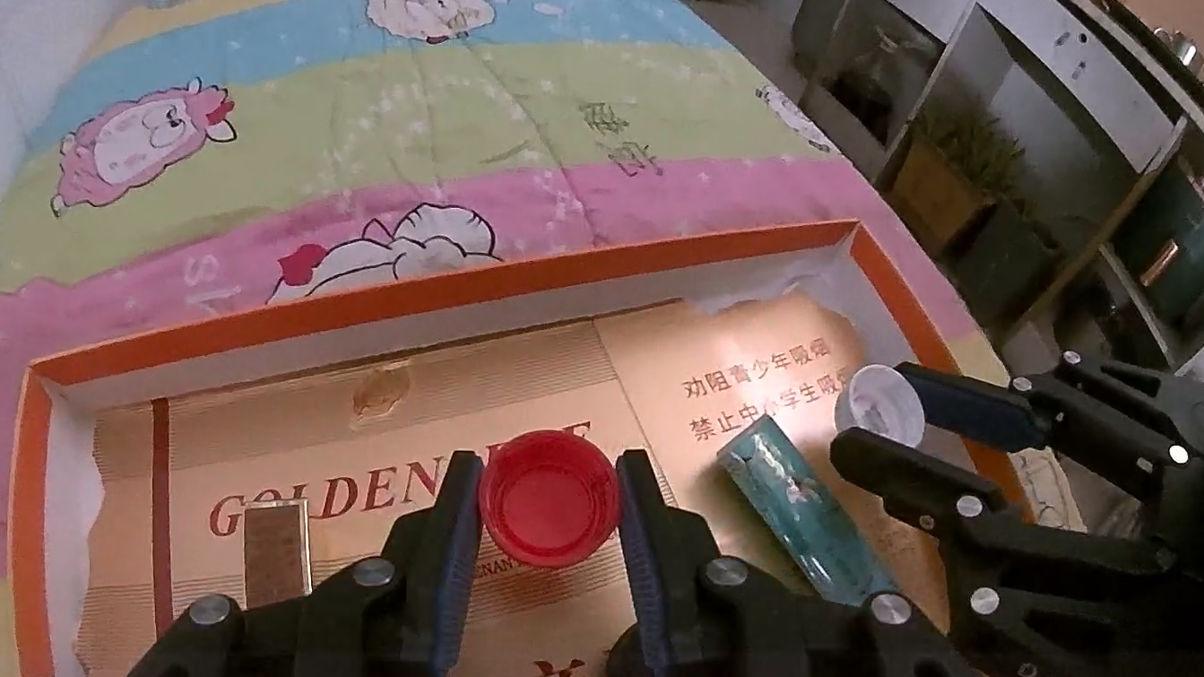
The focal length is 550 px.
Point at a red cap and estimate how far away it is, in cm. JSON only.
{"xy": [550, 489], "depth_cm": 11.6}
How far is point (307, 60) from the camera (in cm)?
27.0
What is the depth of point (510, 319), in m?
0.171
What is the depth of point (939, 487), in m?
0.113
